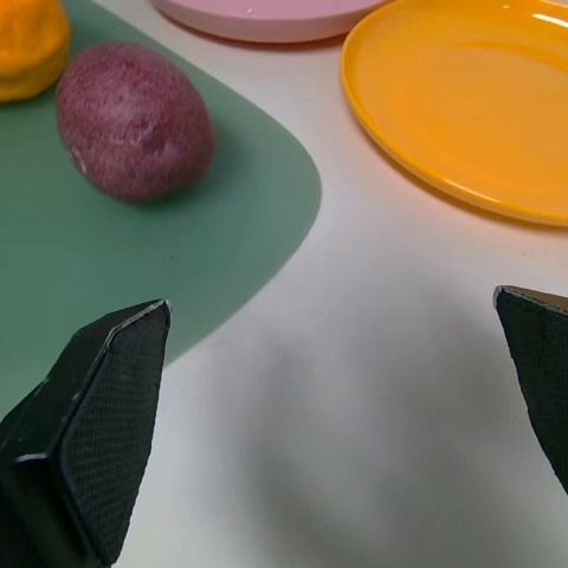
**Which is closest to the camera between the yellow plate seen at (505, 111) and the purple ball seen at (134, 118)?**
purple ball

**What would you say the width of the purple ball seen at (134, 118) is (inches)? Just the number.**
2.1

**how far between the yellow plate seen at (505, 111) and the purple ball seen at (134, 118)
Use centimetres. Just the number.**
20.4

